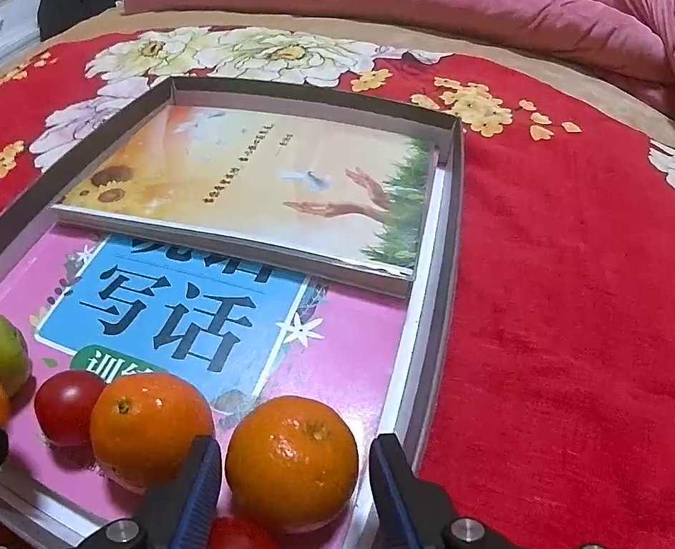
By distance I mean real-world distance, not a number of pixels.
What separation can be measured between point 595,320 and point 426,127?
0.556 feet

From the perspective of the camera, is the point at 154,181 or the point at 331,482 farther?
the point at 154,181

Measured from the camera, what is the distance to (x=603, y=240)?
0.233 m

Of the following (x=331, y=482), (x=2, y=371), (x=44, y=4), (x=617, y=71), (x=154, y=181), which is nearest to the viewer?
(x=331, y=482)

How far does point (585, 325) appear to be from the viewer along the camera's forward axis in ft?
0.627

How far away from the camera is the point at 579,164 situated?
0.935 feet

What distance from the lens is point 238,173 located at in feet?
0.822

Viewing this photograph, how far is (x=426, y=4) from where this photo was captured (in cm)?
53.5

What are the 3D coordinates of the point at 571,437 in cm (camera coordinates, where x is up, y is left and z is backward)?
(-6.2, -9.7, -15.2)

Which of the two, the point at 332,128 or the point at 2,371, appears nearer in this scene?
the point at 2,371

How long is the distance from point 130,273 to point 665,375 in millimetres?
273

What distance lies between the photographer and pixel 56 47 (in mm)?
462

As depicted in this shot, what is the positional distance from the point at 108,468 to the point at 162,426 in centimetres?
2.6

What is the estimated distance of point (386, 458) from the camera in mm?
103

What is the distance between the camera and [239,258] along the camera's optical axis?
0.690ft

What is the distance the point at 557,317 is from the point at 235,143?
217mm

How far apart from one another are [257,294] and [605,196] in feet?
0.799

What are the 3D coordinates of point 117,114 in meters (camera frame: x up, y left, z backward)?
(0.118, 0.150, -0.268)

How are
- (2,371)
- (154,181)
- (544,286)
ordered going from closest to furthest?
(2,371) < (544,286) < (154,181)

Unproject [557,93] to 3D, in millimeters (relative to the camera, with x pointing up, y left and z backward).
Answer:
(186, -220, -374)

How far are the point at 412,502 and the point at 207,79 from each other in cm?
32.7

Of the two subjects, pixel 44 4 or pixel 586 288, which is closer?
pixel 586 288

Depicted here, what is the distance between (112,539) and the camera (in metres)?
0.064
